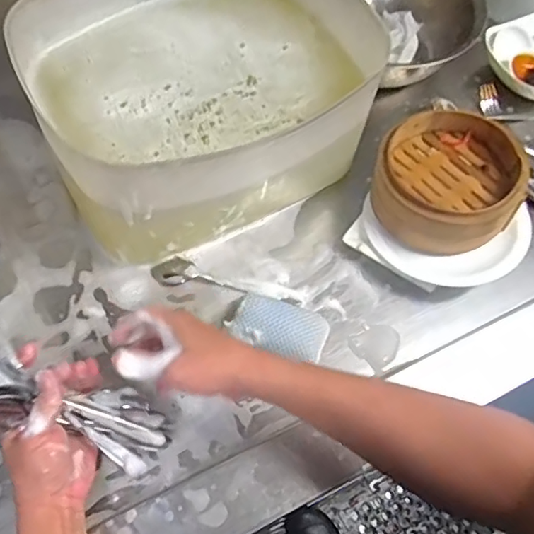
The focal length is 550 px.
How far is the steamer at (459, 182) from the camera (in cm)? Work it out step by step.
Edges: (370, 185), (529, 184)
True size ≈ 18.5 cm
Size in the image = √((529 − 370)² + (185 − 184)²) = 159 px
Distance = focal length × true size ÷ size in the image = 550 × 18.5 ÷ 159 = 64.0 cm
